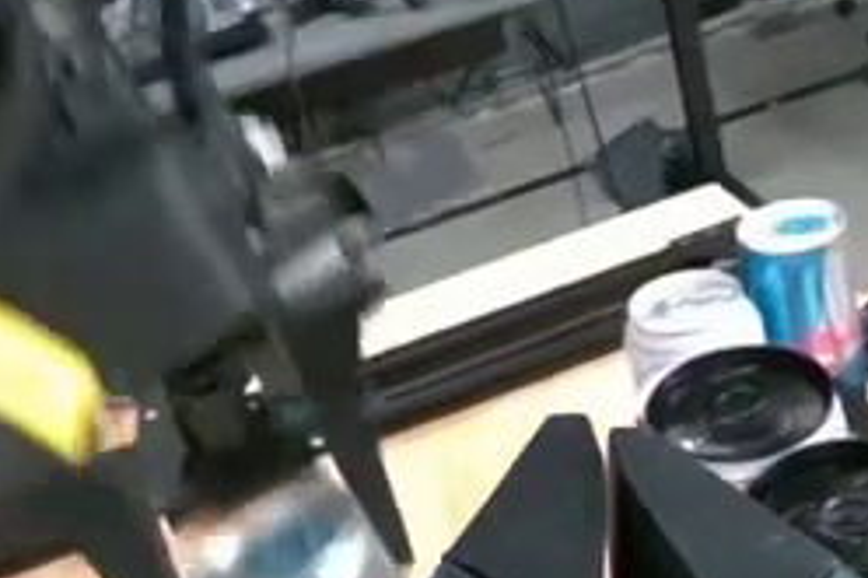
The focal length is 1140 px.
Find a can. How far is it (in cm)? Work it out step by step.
Position in the image: (789, 232)
Edge pixels: (753, 303), (850, 290)
Span in the image = sqrt((850 - 753)^2 + (303 - 290)^2) = 98 px
True span: about 4.8 cm
Distance from the camera = focal length * true span / span in the image = 1140 * 4.8 / 98 = 55.8 cm
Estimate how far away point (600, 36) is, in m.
3.759
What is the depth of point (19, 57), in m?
0.243
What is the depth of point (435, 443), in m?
0.709
